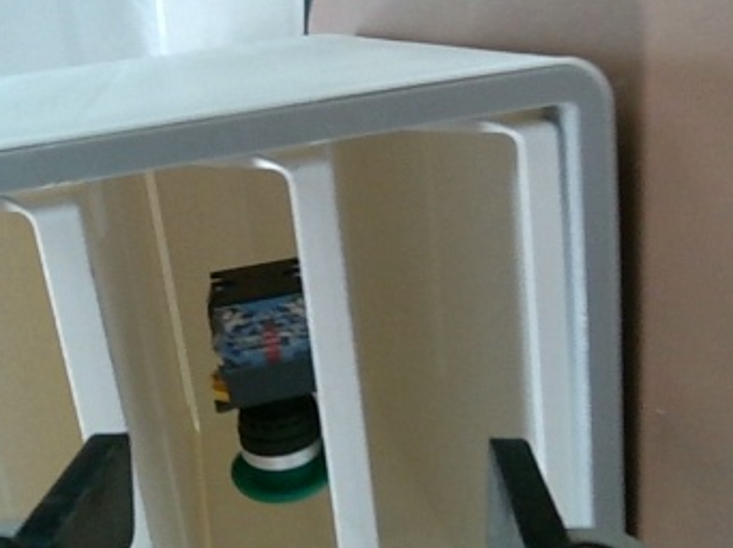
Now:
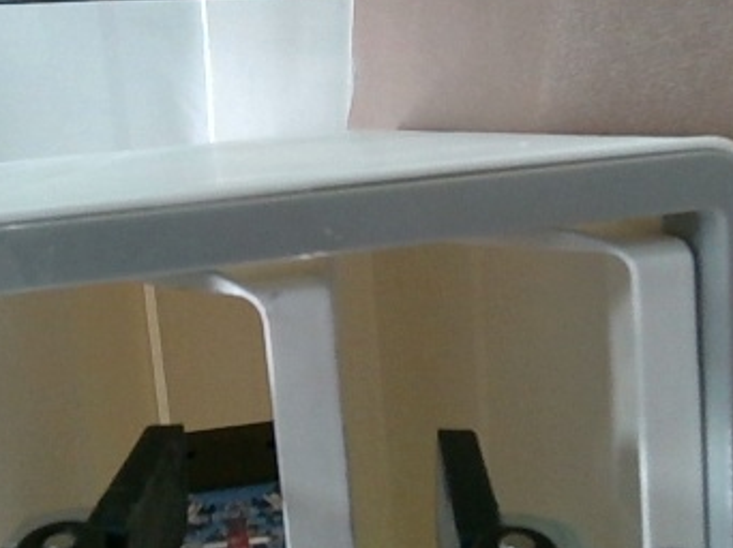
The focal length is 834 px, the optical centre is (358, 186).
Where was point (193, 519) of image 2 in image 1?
[239, 322]
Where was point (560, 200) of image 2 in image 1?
[472, 101]
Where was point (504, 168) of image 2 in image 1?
[437, 82]
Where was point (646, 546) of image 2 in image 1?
[533, 317]
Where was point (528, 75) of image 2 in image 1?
out of view
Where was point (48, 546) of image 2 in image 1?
on the gripper
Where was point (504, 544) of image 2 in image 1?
on the gripper
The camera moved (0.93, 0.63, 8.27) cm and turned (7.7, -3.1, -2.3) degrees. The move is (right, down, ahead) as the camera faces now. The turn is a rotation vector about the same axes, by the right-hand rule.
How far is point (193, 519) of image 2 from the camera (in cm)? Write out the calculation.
Same point in image 1: (239, 322)
Lens distortion: small
Corrected for the turn = (239, 322) rotated by (-7.7, 3.1, 2.3) degrees = (274, 435)
Shift in y = 435 - 519 = -84 px
Pixels from centre = 435 - 186 = 249 px
Depth = (focal length * move down - pixels from centre * move ahead) / shift = (834 * 0.63 - 249 * 8.27) / (-84) = (525.42 - 2059.23) / (-84) = -1533.81 / (-84) = 18.3 cm
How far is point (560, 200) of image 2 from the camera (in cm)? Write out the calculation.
Same point in image 1: (472, 101)
Lens distortion: small
Corrected for the turn = (472, 101) rotated by (-7.7, 3.1, 2.3) degrees = (519, 219)
Shift in x = 519 - 560 = -41 px
Pixels from centre = 519 - 358 = 161 px
Depth = (focal length * move right - pixels from centre * move ahead) / shift = (834 * 0.93 - 161 * 8.27) / (-41) = (775.62 - 1331.47) / (-41) = -555.85 / (-41) = 13.6 cm
